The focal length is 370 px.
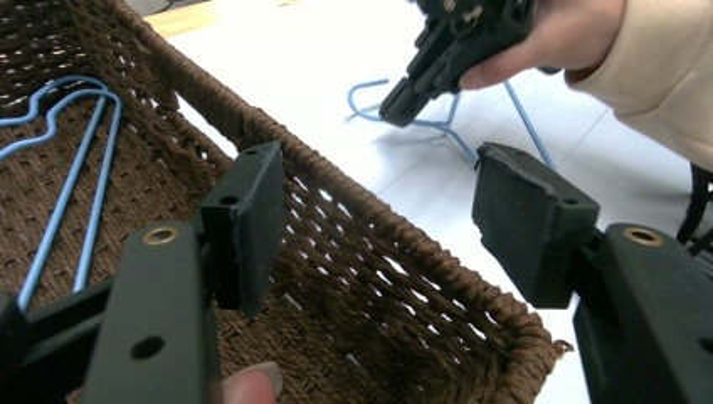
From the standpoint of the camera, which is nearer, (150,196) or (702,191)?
(150,196)

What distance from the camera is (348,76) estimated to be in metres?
0.396

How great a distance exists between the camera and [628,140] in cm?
38.8

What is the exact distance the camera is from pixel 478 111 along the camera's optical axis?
387mm

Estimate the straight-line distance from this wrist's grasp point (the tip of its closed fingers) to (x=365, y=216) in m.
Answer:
0.031

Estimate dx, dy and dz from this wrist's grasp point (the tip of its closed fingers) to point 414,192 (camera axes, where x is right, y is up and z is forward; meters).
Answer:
(0.043, 0.003, 0.194)

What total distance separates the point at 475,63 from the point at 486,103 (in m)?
0.168

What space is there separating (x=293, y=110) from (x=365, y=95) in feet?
0.262

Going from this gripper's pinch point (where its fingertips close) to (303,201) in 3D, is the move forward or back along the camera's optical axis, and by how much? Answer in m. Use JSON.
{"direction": "forward", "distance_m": 0.059}

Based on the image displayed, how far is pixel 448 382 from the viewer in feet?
0.484

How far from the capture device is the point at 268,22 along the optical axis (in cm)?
44.5

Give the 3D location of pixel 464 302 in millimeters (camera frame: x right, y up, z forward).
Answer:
(36, -33, 121)

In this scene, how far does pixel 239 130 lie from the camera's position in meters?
0.175

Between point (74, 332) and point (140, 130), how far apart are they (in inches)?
10.96

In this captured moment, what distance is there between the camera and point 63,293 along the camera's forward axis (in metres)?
0.208

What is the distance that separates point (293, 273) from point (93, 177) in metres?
0.175

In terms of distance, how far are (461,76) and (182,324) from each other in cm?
24.8

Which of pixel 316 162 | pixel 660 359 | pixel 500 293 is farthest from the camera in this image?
pixel 316 162

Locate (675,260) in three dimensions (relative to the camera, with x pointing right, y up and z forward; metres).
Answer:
(0.059, -0.011, 0.067)

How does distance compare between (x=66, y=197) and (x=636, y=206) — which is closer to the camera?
(x=66, y=197)

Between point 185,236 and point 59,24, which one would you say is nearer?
point 185,236

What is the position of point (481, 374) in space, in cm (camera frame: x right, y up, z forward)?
(4.1, -5.7, 12.0)

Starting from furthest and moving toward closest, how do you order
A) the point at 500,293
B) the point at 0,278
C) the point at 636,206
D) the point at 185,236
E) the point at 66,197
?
the point at 636,206 → the point at 66,197 → the point at 0,278 → the point at 500,293 → the point at 185,236

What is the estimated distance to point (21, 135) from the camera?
10.94 inches

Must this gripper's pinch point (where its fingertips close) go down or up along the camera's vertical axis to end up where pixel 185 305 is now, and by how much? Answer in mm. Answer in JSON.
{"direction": "down", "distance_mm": 21}

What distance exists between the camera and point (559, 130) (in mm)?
385

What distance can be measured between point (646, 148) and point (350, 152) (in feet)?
1.048
